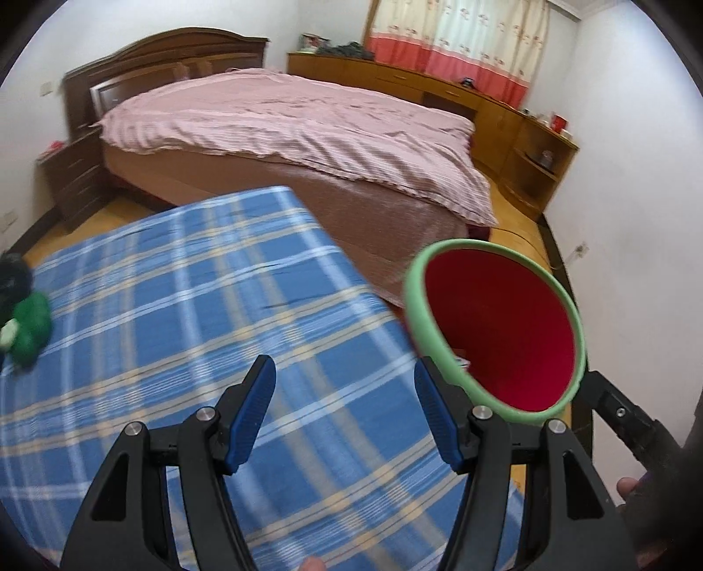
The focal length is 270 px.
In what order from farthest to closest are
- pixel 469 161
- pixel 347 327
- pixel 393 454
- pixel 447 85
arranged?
1. pixel 447 85
2. pixel 469 161
3. pixel 347 327
4. pixel 393 454

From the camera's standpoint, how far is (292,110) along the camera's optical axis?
3.202 feet

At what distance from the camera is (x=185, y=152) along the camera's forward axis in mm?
744

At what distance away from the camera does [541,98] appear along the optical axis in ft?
5.75

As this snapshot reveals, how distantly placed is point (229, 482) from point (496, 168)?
291.7 centimetres

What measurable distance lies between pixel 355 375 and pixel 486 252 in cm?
25.0

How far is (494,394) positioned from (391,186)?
20.58 inches

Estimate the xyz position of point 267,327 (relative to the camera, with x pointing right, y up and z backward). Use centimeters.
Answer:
(-6.9, -3.1, -22.2)

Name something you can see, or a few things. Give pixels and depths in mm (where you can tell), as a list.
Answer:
- pink cover (286, 119): 783 mm
- plaid cloth (198, 308): 221 mm
- bin (496, 334): 385 mm
- dark nightstand (74, 175)

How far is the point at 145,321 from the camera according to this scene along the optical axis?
0.653 feet

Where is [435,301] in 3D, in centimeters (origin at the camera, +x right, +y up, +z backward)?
(12.3, -1.6, -36.6)

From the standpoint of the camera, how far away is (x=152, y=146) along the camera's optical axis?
779mm

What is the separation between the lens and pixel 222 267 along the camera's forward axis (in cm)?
25.7

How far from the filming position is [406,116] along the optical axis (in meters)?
1.15

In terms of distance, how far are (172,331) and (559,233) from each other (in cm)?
212.0

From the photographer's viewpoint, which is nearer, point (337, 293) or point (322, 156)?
point (337, 293)

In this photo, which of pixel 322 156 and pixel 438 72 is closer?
pixel 322 156

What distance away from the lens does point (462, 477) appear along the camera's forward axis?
0.16 m
